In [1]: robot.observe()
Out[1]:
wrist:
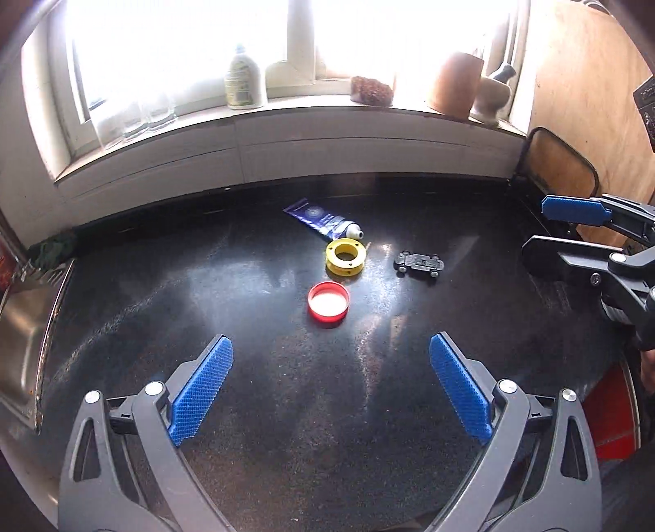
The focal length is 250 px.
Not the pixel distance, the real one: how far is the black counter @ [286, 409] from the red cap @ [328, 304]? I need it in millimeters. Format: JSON {"estimate_mm": 139}
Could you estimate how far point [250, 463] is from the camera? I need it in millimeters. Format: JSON {"estimate_mm": 189}
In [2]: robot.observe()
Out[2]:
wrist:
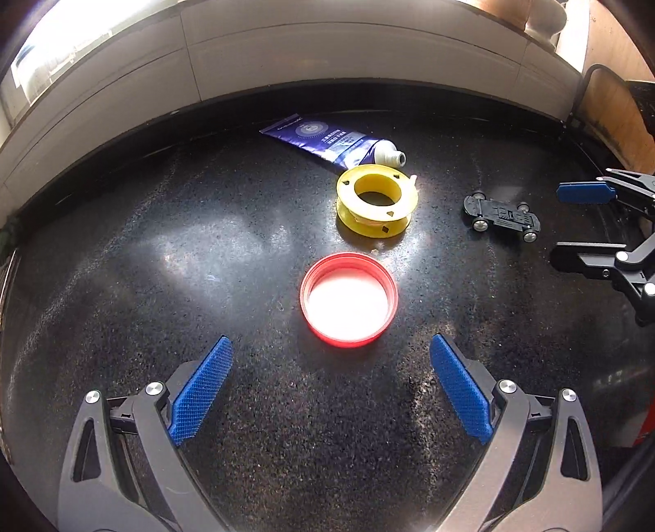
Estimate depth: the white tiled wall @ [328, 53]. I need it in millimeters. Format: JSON {"estimate_mm": 203}
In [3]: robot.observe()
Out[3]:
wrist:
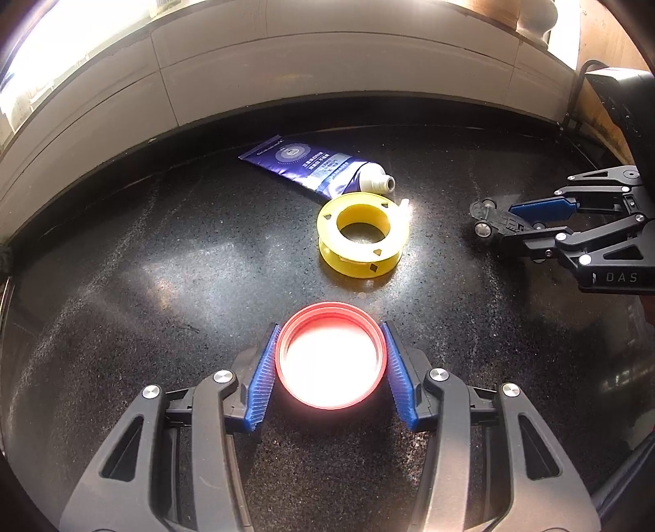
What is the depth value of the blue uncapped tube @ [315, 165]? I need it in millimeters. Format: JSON {"estimate_mm": 194}
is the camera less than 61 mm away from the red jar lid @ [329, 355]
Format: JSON {"estimate": false}
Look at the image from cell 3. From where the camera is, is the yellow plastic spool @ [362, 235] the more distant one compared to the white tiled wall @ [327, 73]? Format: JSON {"estimate": false}
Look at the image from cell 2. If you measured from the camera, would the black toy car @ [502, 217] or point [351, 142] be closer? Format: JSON {"estimate": "black toy car @ [502, 217]"}
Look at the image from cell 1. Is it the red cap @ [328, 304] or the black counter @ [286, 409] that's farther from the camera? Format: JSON {"estimate": "red cap"}
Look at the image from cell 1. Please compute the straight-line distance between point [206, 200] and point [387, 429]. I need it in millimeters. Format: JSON {"estimate_mm": 455}
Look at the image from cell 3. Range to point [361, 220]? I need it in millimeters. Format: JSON {"estimate_mm": 170}
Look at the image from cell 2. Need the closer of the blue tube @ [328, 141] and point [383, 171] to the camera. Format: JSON {"estimate": "point [383, 171]"}
